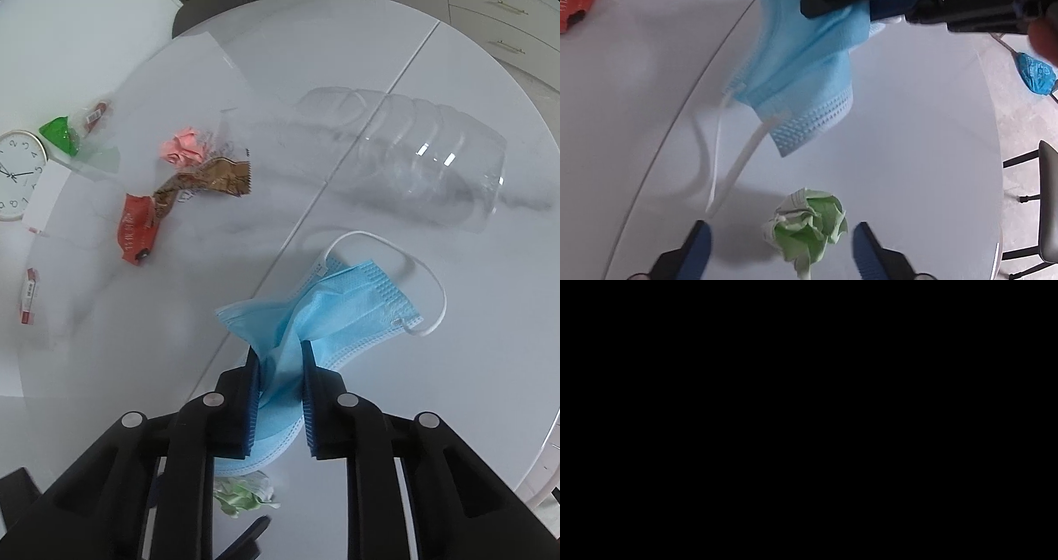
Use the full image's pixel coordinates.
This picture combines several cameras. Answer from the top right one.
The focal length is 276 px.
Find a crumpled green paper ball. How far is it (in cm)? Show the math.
Position in the image: (807, 229)
Edges: (783, 258), (831, 193)
Size in pixels = √((831 - 783)² + (258 - 193)²) = 81 px
Physical size ≈ 3.4 cm
Distance from the camera = focal length × physical size / size in pixels = 276 × 3.4 / 81 = 11.6 cm
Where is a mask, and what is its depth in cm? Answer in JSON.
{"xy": [803, 68], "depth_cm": 12.4}
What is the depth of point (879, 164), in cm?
15.5
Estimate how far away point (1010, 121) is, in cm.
124.9
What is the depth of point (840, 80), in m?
0.123
